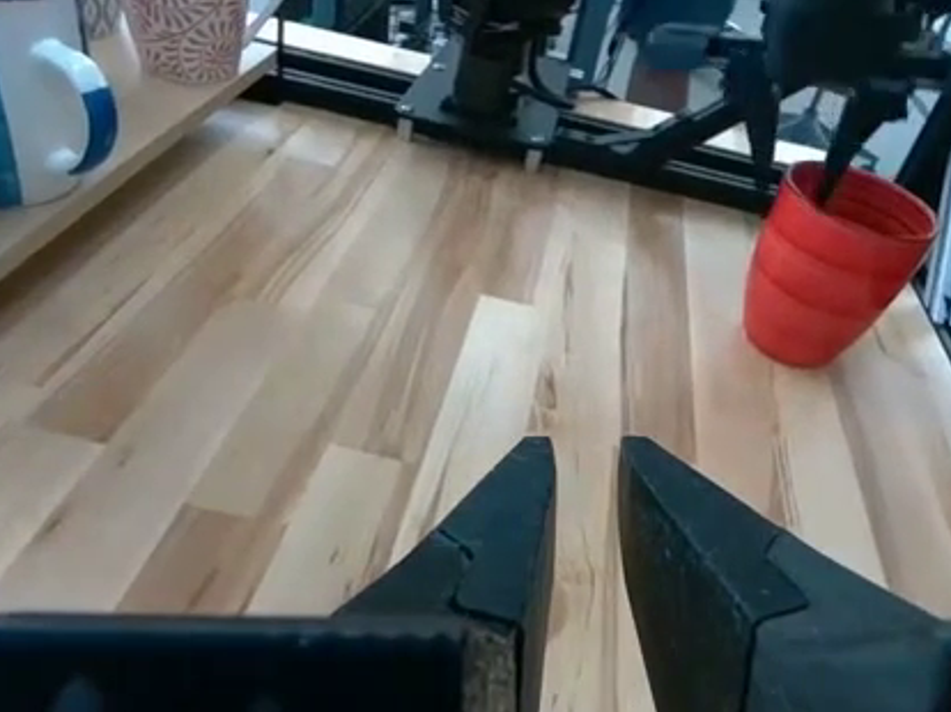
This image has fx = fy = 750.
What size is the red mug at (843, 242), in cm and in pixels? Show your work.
Real span ≈ 12.4 cm
Endpoints: (791, 365), (872, 175)
Span in pixels = √((872 − 791)² + (365 − 175)²) = 207 px
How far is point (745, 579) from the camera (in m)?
0.066
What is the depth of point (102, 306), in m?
0.383
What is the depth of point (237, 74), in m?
0.526
